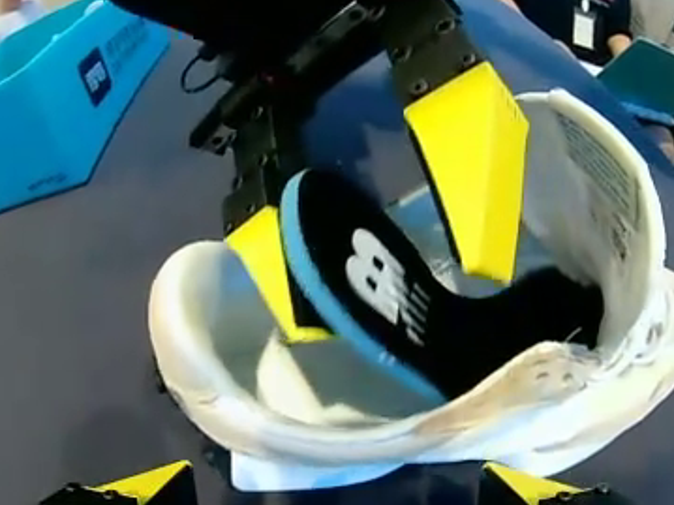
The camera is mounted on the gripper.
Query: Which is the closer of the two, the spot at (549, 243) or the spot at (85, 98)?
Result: the spot at (549, 243)
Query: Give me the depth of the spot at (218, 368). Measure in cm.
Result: 10.7 cm
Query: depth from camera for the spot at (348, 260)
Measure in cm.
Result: 10.4 cm
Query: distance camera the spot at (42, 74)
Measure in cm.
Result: 24.8 cm
